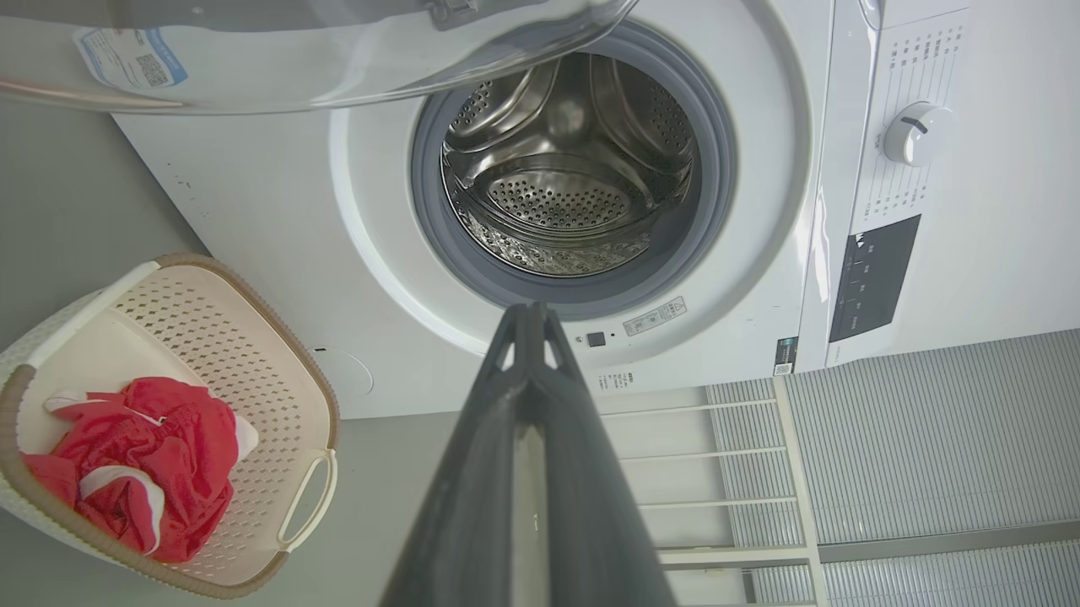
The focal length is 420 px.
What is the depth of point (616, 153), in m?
0.78
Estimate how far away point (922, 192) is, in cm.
41.7
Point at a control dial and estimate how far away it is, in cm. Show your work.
Position in the image: (924, 125)
Edges: (910, 166), (929, 102)
Size in the image = sqrt((929 - 910)^2 + (166 - 102)^2) = 67 px
Real size ≈ 5.7 cm
Depth = focal length * real size / size in the image = 420 * 5.7 / 67 = 35.7 cm
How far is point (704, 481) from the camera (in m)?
1.71
